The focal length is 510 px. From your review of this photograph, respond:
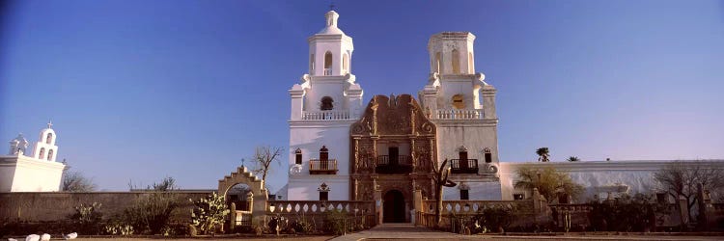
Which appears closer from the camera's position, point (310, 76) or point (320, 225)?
point (320, 225)

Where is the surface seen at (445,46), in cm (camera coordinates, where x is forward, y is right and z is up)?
(3462, 572, 506)

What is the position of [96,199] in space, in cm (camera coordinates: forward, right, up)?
(2181, -1149, -340)

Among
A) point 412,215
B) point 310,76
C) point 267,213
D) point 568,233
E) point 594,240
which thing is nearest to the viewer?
point 594,240

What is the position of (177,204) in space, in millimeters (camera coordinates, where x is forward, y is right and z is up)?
(19844, -7263, -3319)

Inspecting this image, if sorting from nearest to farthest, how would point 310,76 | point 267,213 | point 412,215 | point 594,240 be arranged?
point 594,240 < point 267,213 < point 412,215 < point 310,76

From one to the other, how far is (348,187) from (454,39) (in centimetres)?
1272

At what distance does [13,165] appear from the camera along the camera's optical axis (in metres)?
31.7

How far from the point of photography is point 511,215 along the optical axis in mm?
19781

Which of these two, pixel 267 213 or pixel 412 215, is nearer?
pixel 267 213

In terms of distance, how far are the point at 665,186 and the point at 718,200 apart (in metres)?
2.68

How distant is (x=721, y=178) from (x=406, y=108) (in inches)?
729

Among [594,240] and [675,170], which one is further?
[675,170]

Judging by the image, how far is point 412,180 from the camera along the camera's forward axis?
100ft

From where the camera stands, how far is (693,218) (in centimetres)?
2488

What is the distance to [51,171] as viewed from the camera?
3578 cm

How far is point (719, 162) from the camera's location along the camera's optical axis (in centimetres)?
3002

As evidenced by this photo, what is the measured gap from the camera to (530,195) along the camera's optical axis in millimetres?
30141

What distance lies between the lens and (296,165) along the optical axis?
31.1m

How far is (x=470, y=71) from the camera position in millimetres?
34344

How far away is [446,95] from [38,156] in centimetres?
2895

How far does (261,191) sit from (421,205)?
24.1ft

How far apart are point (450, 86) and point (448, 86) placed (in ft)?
0.42
